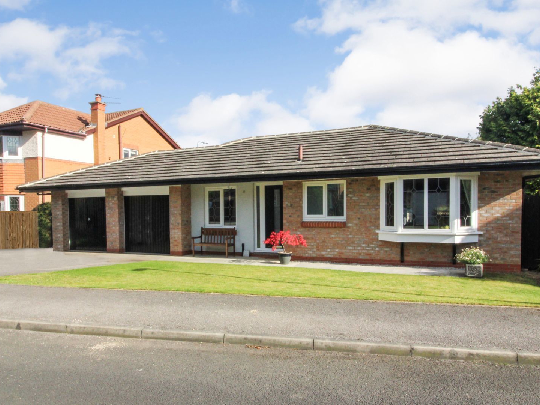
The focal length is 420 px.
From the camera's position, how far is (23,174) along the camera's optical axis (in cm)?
2245

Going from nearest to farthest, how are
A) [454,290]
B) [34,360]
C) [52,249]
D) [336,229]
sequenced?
1. [34,360]
2. [454,290]
3. [336,229]
4. [52,249]

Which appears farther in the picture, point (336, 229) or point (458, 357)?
point (336, 229)

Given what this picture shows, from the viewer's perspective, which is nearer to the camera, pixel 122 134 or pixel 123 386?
pixel 123 386

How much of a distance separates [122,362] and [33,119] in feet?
70.7

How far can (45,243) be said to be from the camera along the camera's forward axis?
19.5 metres

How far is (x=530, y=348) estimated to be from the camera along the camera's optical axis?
520 centimetres

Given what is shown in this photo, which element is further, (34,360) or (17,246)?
(17,246)

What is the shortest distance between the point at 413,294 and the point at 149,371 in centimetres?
547

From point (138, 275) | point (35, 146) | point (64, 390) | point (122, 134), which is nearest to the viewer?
point (64, 390)

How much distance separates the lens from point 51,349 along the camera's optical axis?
5563mm

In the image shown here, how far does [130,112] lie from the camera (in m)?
27.8

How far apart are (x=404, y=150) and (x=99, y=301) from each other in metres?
9.25

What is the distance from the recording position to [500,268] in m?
11.3

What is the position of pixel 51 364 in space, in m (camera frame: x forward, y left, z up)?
(4.98, 2.64, -1.96)

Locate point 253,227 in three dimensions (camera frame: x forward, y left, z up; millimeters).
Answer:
(14879, 597, -874)

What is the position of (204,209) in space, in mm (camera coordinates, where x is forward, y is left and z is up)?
(15755, 2491, -248)

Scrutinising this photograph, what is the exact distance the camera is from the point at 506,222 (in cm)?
1121

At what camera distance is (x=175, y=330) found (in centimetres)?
598

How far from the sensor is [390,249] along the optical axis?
40.4 feet

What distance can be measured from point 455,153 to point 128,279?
30.1ft

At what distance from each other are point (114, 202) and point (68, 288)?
7779 mm

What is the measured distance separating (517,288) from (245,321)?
6.21 metres
